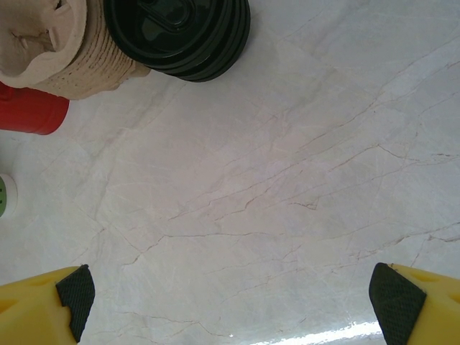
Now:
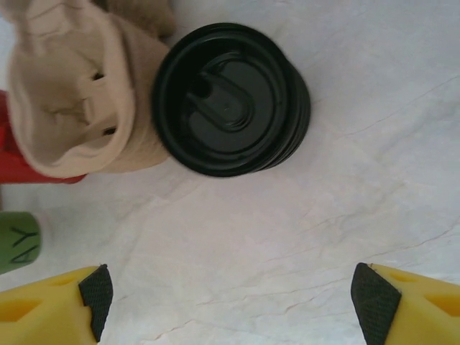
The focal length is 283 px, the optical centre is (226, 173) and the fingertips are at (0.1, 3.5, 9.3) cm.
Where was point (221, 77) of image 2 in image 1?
out of view
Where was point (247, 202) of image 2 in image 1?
[205, 115]
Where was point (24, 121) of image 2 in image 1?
out of view
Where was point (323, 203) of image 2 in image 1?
[270, 101]
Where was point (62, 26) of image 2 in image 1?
out of view
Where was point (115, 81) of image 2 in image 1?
out of view
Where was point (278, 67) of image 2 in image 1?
out of view
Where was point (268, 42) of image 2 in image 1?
out of view
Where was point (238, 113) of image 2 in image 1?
[182, 15]
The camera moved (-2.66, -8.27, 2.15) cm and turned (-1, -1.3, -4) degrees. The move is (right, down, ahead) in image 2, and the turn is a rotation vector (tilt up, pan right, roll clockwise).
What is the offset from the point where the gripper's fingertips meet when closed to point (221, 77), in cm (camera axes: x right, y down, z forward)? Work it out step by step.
In image 1: out of view, so can't triangulate
Depth by eye ≈ 18.5 cm
Right of the camera = (x - centre x) · depth / focal length = (221 - 226) · 18.5 / 283 = -0.3 cm
Down from the camera = (y - centre y) · depth / focal length = (77 - 173) · 18.5 / 283 = -6.3 cm
From the fingertips = (right, down, depth) - fingertips = (-0.3, -6.3, 18.5) - (0.1, 3.5, 9.3) = (-0.4, -9.8, 9.2) cm
If I closed now, would that point be between the fingertips? no
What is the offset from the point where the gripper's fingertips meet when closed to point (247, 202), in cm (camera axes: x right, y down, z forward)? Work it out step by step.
In image 1: (205, 115)
Lens distortion: small
With the camera's turn undone = (205, 115) rotated by (1, 1.3, 4) degrees = (216, 109)
Shift in y = 109 - 202 = -93 px
Pixels from centre = 109 - 173 = -64 px
Depth = (focal length · move down - pixels from centre · move ahead) / shift = (283 · (-8.27) - (-64) · 2.15) / (-93) = (-2340.41 - (-137.6)) / (-93) = -2202.81 / (-93) = 23.7 cm
Right of the camera = (x - centre x) · depth / focal length = (247 - 226) · 23.7 / 283 = 1.8 cm
Down from the camera = (y - centre y) · depth / focal length = (202 - 173) · 23.7 / 283 = 2.4 cm
From the fingertips = (right, down, depth) - fingertips = (1.8, 2.4, 23.7) - (0.1, 3.5, 9.3) = (1.7, -1.1, 14.4) cm
If I closed now, would that point be between the fingertips? no
